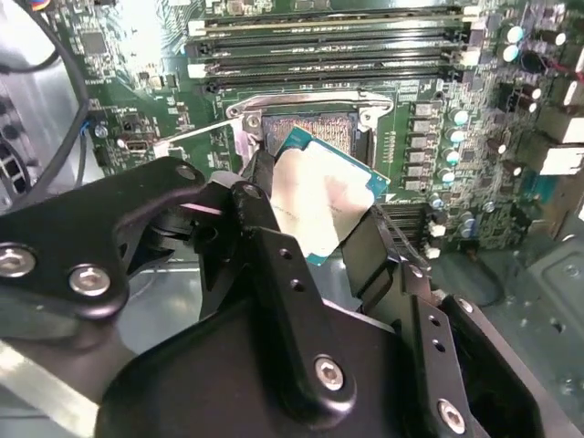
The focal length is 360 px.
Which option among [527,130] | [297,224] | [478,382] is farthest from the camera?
[527,130]

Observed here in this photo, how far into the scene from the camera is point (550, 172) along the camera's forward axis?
0.707 ft

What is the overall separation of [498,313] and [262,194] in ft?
0.658

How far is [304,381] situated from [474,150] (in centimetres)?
22.9

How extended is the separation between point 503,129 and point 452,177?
1.70 inches

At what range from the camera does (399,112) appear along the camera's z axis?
0.740 feet

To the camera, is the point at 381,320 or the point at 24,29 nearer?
the point at 381,320

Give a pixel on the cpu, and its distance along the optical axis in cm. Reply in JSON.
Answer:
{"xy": [319, 197], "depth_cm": 14.4}

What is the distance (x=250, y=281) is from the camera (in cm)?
8.6

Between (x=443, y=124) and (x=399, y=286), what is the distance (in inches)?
6.20

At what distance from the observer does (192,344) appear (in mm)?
64

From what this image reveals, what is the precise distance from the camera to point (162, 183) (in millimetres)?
94

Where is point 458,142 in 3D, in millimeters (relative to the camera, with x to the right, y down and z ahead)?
(110, -49, 236)

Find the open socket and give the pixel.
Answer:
(310,128)

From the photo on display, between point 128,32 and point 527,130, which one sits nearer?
point 128,32

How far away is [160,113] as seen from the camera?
0.745 ft

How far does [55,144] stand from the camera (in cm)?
25.2

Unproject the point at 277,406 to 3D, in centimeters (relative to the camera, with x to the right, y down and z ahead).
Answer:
(-0.2, 3.2, 6.0)

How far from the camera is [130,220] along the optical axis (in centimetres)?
7.9
